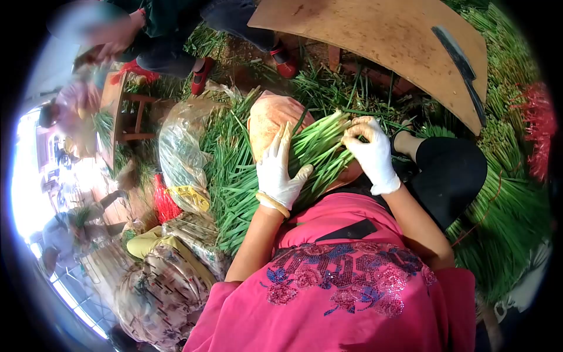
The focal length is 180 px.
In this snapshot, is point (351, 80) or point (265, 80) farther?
point (265, 80)

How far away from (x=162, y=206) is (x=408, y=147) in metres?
1.469

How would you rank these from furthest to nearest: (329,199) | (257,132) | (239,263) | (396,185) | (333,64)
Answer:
(333,64) → (257,132) → (329,199) → (239,263) → (396,185)

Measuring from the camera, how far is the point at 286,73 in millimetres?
708

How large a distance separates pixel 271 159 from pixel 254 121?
0.124 m

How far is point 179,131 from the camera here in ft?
2.237

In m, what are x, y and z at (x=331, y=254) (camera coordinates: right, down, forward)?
(0.056, 0.099, 0.209)

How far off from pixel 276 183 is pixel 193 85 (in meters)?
0.912

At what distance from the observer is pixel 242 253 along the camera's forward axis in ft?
1.054

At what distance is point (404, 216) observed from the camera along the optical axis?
0.267m

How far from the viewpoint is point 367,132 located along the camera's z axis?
0.275 meters

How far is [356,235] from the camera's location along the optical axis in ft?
0.853

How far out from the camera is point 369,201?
1.114 ft

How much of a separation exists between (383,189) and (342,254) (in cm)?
14.2

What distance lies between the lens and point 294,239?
319mm

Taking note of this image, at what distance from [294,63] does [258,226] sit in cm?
71.0

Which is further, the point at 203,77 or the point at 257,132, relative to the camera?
the point at 203,77

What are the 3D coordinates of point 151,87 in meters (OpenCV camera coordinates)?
(-1.006, -0.657, 0.921)

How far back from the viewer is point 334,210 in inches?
12.93

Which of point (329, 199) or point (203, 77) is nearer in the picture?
point (329, 199)

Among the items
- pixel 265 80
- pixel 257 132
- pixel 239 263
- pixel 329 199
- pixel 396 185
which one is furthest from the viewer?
pixel 265 80

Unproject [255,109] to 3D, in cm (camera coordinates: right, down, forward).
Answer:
(-7.8, -15.9, 40.3)

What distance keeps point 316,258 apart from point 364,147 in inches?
7.62
